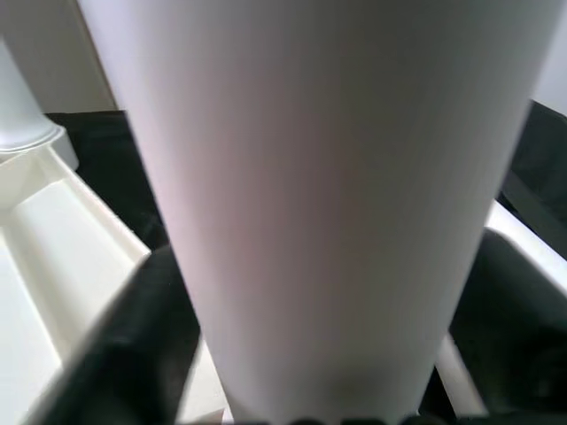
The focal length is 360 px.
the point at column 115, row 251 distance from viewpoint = 0.272 m
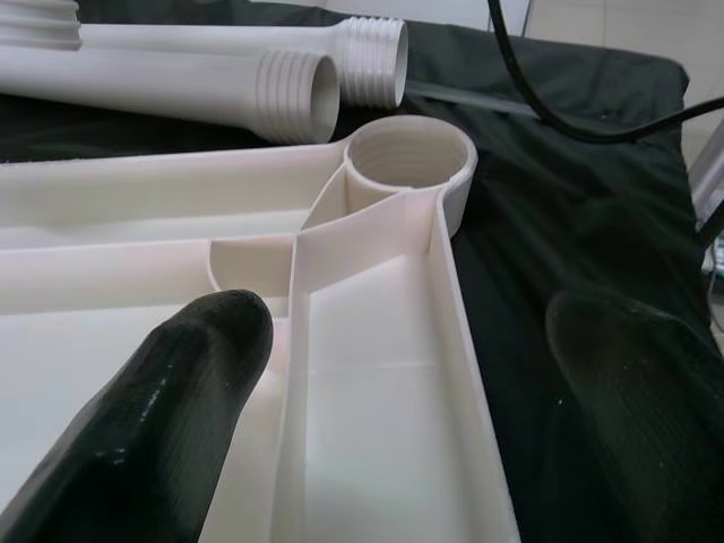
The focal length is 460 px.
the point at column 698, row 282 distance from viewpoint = 0.231 m
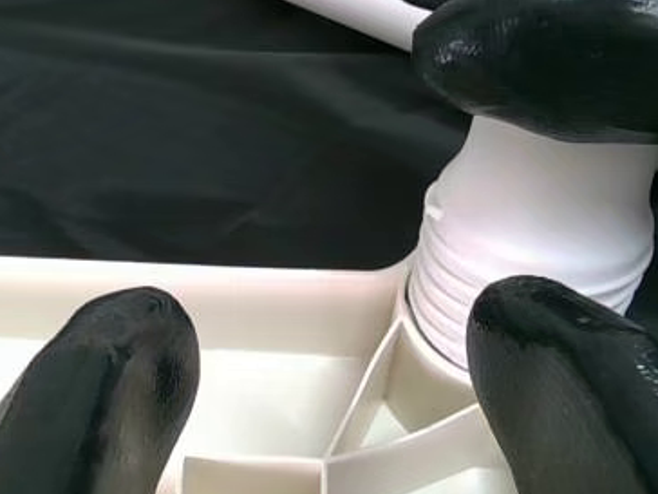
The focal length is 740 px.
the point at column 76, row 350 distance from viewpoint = 0.075 m
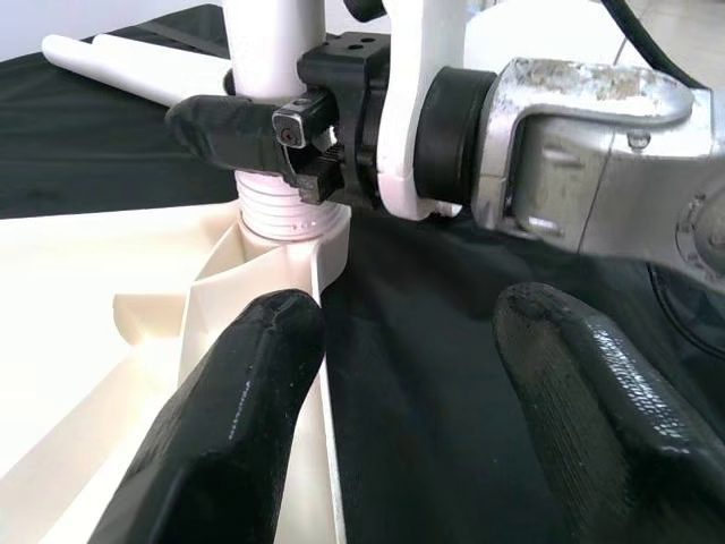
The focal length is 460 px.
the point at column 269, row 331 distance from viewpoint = 0.076 m
